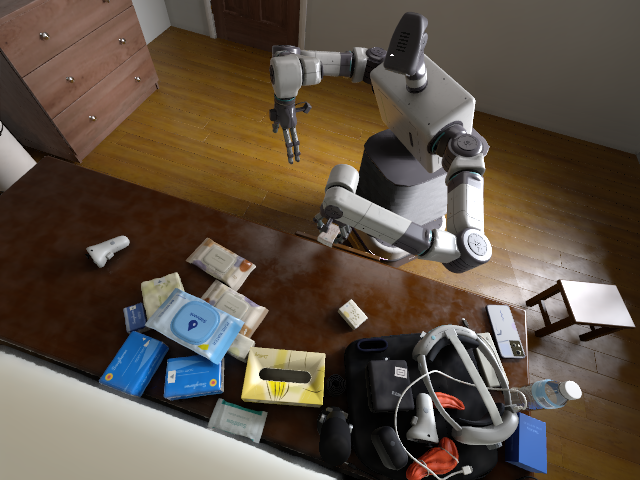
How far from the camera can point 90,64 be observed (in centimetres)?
184.5

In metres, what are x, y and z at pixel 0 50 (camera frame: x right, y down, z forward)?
(-1.422, -0.844, 1.427)

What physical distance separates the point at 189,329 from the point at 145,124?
2000 mm

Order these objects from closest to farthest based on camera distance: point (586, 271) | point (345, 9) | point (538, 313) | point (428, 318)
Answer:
point (428, 318)
point (538, 313)
point (586, 271)
point (345, 9)

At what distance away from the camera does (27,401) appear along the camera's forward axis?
210 millimetres

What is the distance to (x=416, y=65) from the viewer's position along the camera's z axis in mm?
875

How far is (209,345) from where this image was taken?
78.6cm

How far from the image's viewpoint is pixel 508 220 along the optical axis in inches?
83.51

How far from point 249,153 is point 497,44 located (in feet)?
6.41

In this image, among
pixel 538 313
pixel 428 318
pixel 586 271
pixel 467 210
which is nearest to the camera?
pixel 467 210

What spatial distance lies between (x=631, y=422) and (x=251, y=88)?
3.11 metres

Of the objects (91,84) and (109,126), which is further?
(109,126)

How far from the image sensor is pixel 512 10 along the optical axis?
7.034 ft

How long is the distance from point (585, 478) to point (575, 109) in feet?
8.17

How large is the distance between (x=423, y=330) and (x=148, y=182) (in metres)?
1.83

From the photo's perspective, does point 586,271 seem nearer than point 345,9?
Yes

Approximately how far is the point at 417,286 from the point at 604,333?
127.4 cm

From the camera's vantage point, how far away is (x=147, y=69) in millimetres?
2272

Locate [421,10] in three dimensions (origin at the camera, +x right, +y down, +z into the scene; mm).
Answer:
(727, -1643, 2296)

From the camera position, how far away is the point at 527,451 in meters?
0.76

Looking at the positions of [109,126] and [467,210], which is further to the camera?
[109,126]

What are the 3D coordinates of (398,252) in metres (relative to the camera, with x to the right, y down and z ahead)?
(0.394, 0.063, 1.611)

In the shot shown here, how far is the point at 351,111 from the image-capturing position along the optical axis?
8.416ft
